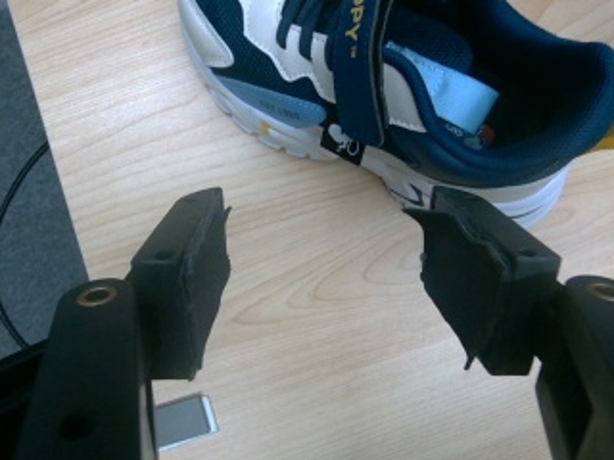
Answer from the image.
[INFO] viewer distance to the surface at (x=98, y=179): 23.6 cm.
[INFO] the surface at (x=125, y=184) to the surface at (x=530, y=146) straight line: 20.3 cm.
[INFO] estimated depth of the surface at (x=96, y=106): 24.0 cm.
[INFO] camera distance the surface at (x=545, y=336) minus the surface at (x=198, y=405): -14.8 cm.
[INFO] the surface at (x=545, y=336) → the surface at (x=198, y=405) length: 19.6 cm.
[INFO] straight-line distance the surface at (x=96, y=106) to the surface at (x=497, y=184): 21.8 cm.
